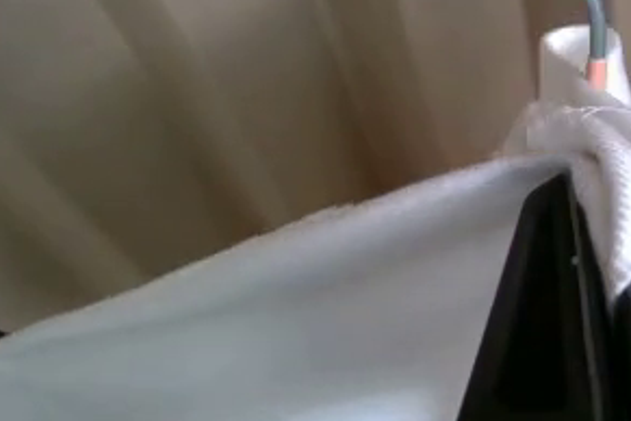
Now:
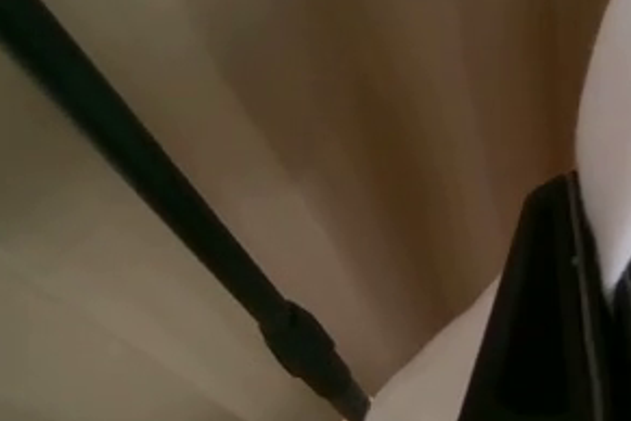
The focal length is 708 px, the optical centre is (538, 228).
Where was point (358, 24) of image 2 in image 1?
[140, 78]
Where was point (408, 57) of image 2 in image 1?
[200, 106]
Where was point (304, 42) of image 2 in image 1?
[88, 94]
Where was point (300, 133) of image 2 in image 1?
[103, 176]
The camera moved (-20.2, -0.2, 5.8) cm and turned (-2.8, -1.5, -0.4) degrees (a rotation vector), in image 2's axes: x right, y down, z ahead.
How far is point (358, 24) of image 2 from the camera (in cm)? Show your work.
Match in image 1: (140, 78)
Lens distortion: small
Without the rotation = (140, 78) rotated by (2.8, 1.5, 0.4) degrees = (161, 41)
Parallax in x = 161 - 358 = -197 px
Pixels from centre = 161 - 538 = -377 px
Depth = (focal length · move right - pixels from centre · move ahead) / parallax = (708 · (-20.2) - (-377) · 5.8) / (-197) = (-14301.6 - (-2186.6)) / (-197) = -12115 / (-197) = 61.5 cm
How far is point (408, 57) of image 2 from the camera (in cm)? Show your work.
Match in image 1: (200, 106)
Lens distortion: small
Without the rotation = (200, 106) rotated by (2.8, 1.5, 0.4) degrees = (220, 69)
Parallax in x = 220 - 408 = -188 px
Pixels from centre = 220 - 538 = -318 px
Depth = (focal length · move right - pixels from centre · move ahead) / parallax = (708 · (-20.2) - (-318) · 5.8) / (-188) = (-14301.6 - (-1844.4)) / (-188) = -12457.2 / (-188) = 66.3 cm
